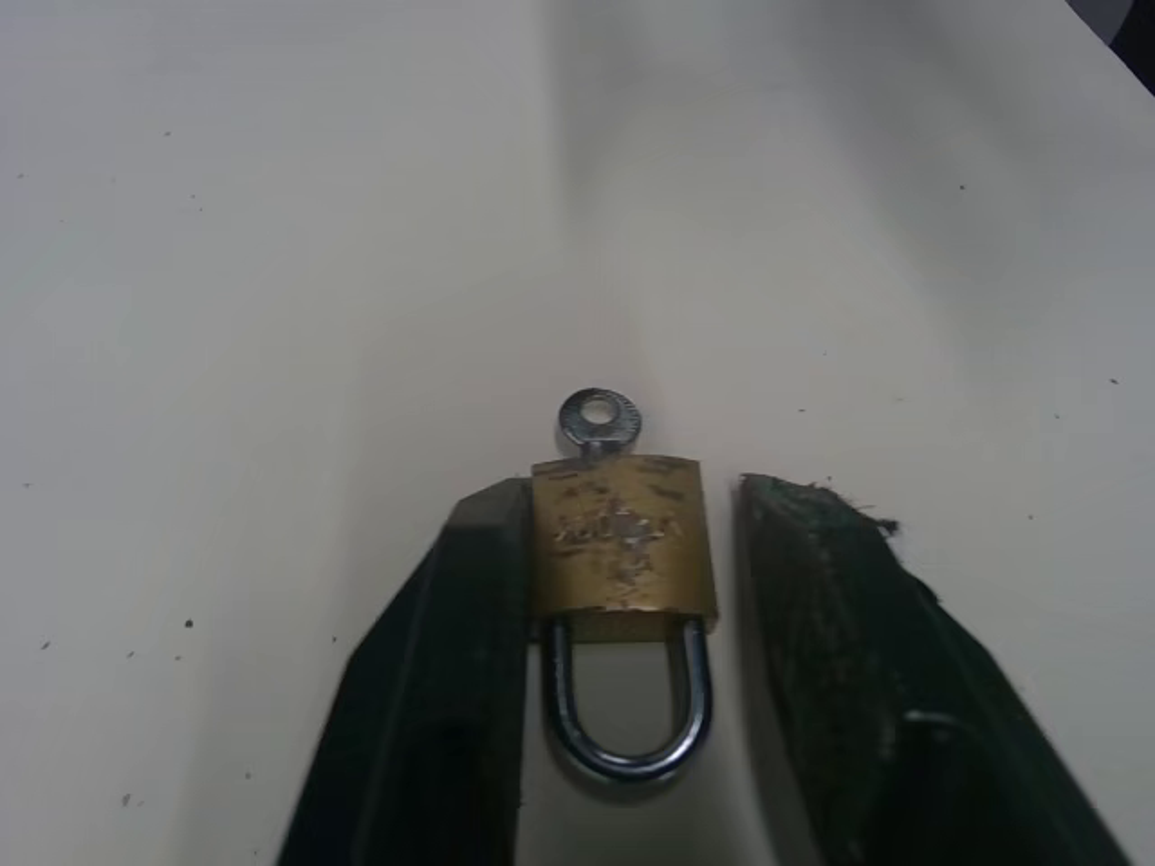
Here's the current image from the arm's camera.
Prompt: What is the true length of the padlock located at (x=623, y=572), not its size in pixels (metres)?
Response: 0.053 metres.

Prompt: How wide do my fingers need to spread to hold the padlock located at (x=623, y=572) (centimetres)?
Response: 2.2 centimetres.

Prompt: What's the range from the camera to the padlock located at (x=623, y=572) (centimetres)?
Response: 8.5 centimetres.

